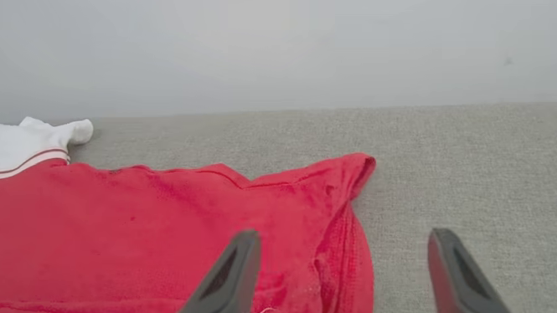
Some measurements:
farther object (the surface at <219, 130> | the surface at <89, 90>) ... the surface at <89, 90>
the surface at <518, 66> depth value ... 495 millimeters
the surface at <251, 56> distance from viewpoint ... 559 millimeters
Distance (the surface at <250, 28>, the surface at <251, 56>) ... 37 millimeters
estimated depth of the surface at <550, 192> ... 260 millimeters
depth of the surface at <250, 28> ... 535 millimeters
